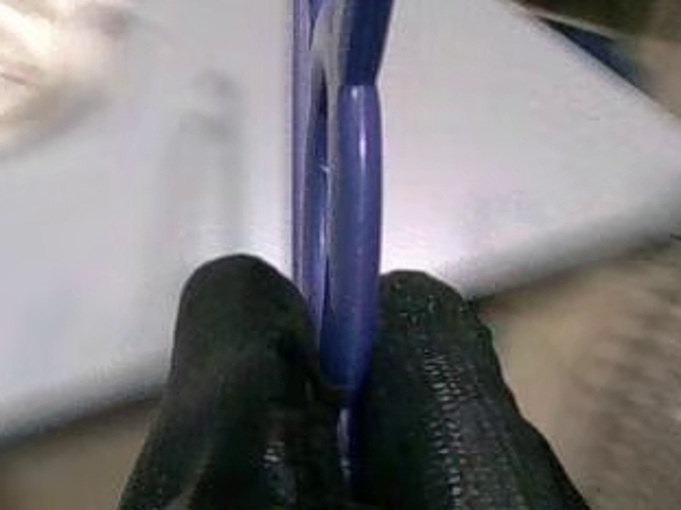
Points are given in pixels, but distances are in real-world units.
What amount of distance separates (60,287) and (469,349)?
0.196m

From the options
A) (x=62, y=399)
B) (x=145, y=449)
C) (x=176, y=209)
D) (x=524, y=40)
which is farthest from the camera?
(x=524, y=40)

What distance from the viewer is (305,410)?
0.068 m

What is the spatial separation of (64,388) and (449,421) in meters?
0.177

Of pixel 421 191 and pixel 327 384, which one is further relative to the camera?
pixel 421 191

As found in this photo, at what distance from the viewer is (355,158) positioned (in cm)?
7.5

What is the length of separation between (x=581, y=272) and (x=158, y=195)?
141mm

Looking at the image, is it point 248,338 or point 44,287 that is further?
point 44,287

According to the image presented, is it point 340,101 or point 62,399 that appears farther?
point 62,399

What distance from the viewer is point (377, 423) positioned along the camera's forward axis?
2.79 inches

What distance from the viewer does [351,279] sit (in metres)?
0.075

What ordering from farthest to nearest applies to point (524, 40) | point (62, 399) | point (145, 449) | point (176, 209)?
point (524, 40), point (176, 209), point (62, 399), point (145, 449)

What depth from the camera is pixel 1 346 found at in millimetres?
230

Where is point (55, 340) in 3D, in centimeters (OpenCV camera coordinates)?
(-7.8, 2.4, 23.5)

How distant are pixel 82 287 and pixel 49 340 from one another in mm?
22

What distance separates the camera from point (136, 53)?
0.347 meters

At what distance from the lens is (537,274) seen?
0.953 feet

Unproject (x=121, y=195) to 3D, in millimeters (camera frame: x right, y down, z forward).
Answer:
(-72, -19, 283)

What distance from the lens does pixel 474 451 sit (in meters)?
0.065

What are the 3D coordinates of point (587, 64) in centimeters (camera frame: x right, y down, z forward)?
(11.1, -8.6, 40.4)

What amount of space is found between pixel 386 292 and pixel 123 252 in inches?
7.66

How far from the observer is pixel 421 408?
6.9cm
